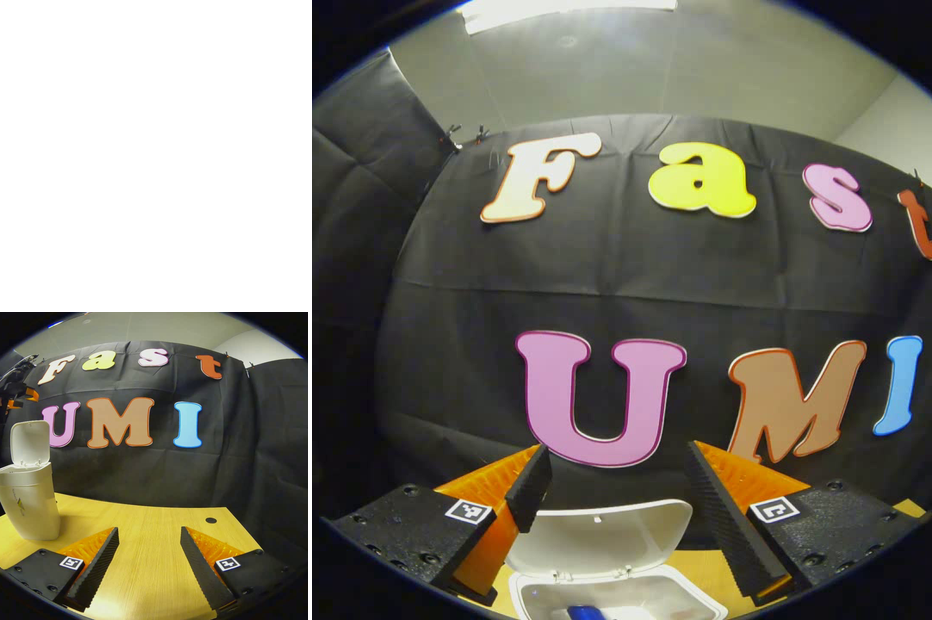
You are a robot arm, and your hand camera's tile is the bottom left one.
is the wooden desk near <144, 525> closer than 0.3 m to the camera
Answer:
No.
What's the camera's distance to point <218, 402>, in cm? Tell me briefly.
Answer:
Looking through the camera, point <218, 402> is about 66.3 cm away.
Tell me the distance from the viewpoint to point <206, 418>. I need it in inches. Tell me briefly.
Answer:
The camera sees point <206, 418> at a depth of 26.7 in.
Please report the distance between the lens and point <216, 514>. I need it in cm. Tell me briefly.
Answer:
From the lens, point <216, 514> is about 59.9 cm away.
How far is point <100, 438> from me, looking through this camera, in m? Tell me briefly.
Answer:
The estimated depth of point <100, 438> from the camera is 0.686 m.
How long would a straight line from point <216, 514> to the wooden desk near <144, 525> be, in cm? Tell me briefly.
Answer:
Going straight from point <216, 514> to the wooden desk near <144, 525> covers 35.7 cm.
